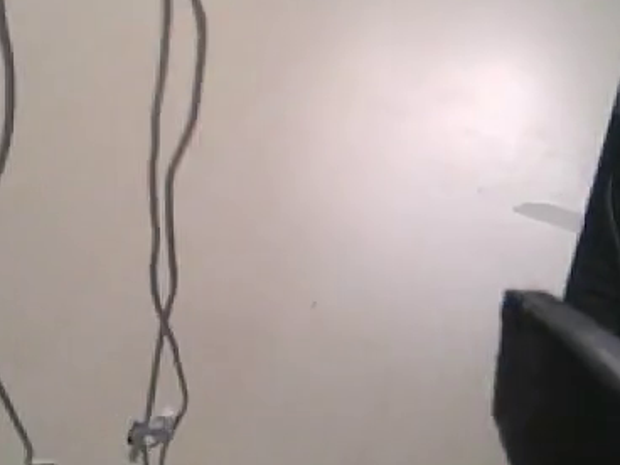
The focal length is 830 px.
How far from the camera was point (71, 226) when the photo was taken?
54.5cm

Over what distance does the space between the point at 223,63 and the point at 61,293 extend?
276 millimetres

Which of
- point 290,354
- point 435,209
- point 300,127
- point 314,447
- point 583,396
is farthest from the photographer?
point 300,127

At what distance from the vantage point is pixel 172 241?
540mm

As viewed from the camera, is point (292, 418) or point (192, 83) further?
point (192, 83)

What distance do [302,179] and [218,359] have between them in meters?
0.167

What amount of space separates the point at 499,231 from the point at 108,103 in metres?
0.310

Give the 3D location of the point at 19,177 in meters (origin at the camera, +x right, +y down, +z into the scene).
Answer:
(-0.207, -0.038, 0.574)

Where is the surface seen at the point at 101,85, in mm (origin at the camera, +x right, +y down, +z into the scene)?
(-170, -120, 660)

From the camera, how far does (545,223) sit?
1.932 feet

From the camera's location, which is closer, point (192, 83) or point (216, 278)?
point (216, 278)

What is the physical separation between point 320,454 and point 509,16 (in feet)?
1.638

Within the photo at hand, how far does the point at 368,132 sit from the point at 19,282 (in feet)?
0.933

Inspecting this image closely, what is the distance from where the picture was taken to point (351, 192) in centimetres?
59.4

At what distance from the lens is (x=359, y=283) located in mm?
534

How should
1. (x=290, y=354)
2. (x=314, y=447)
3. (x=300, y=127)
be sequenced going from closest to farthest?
(x=314, y=447) → (x=290, y=354) → (x=300, y=127)

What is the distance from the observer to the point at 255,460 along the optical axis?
1.451ft

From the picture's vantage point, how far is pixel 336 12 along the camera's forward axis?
2.528 ft

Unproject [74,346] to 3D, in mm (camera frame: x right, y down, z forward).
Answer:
(-136, 66, 480)

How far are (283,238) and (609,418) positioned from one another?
463mm

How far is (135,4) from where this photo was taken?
75.4 cm

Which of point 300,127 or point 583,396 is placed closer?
point 583,396

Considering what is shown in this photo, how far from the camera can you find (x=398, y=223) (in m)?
0.576
